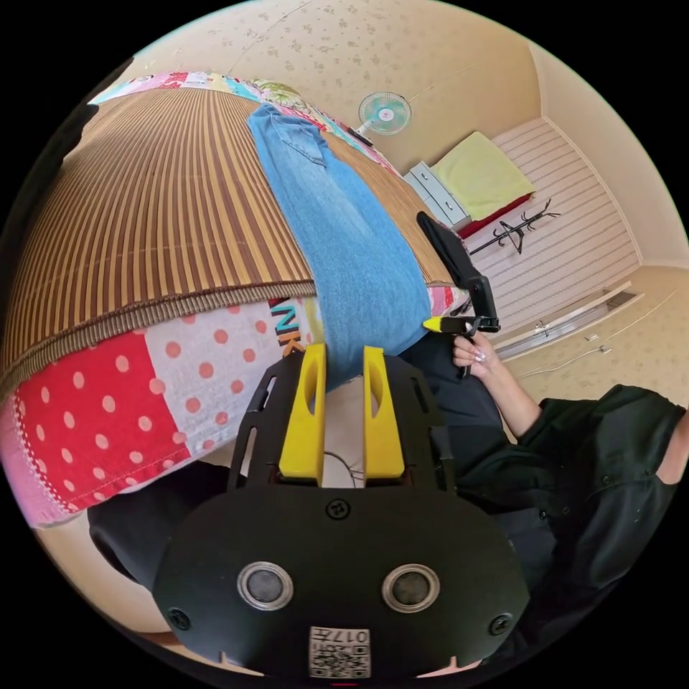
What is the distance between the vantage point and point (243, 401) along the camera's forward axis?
0.471 ft

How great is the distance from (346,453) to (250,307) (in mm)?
970

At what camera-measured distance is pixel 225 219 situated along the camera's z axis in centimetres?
14.9

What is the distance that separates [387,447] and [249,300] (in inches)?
5.55

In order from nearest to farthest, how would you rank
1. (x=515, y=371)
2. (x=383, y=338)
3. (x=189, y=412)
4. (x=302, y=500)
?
(x=302, y=500) → (x=189, y=412) → (x=383, y=338) → (x=515, y=371)

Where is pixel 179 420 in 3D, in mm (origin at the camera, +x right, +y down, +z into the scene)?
(-113, 46, 104)

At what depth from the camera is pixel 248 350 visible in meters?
0.146

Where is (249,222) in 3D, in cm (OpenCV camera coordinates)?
(-10.0, -13.2, 16.8)

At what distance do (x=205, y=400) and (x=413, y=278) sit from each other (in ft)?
1.256

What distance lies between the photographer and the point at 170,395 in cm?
10.0

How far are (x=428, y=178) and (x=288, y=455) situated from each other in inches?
106.29

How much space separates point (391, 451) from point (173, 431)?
13.8 cm

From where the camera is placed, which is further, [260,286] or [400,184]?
[400,184]

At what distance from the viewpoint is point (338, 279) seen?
217 mm

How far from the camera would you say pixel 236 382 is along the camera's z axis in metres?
0.138

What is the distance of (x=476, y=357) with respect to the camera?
1.262 feet

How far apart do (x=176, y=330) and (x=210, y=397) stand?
0.052m

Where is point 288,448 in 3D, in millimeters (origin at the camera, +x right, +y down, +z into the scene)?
(-21, 35, 68)

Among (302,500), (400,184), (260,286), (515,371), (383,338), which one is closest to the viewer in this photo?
(302,500)

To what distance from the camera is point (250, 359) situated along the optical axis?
5.80 inches

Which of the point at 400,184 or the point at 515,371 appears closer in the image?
the point at 400,184

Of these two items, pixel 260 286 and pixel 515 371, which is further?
pixel 515 371

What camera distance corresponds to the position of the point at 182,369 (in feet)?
0.353
